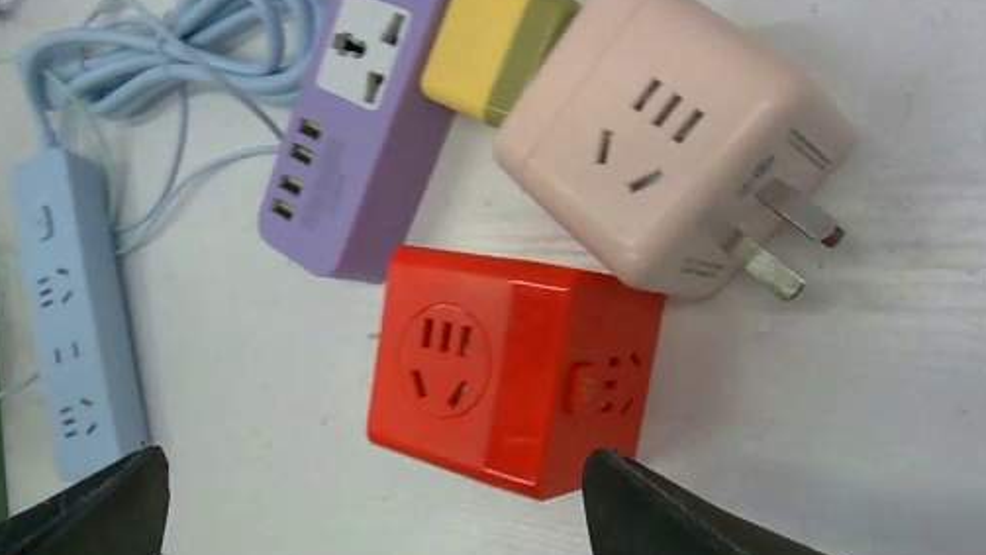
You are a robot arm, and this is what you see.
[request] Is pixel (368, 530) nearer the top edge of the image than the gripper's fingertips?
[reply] No.
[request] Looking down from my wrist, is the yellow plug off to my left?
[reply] No
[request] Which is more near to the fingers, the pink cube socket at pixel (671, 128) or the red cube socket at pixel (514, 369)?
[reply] Closest is the red cube socket.
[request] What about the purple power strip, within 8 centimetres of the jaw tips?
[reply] No
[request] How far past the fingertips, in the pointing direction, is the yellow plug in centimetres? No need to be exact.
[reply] Roughly 14 centimetres ahead of the tips.
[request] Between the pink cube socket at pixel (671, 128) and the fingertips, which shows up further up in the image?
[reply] The pink cube socket at pixel (671, 128) is further up in the image.
